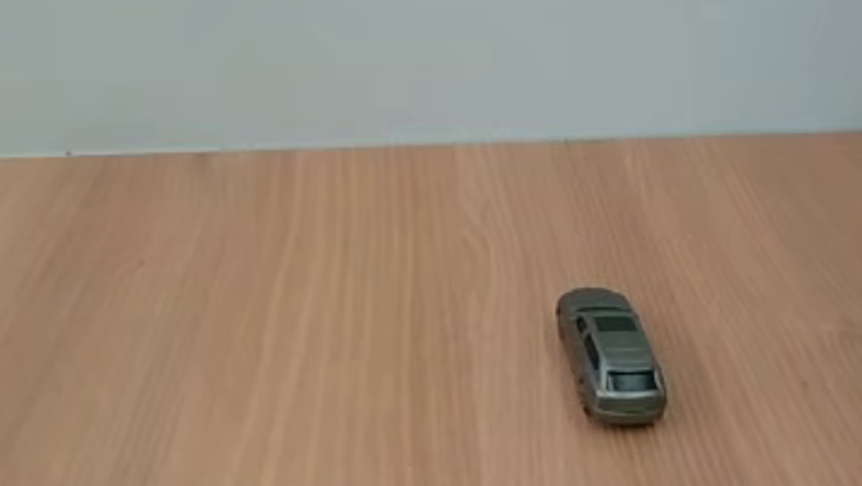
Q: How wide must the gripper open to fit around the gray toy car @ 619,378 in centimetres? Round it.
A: around 3 cm
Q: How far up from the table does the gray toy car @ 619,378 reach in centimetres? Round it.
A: around 2 cm
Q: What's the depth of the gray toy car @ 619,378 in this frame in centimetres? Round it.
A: around 30 cm
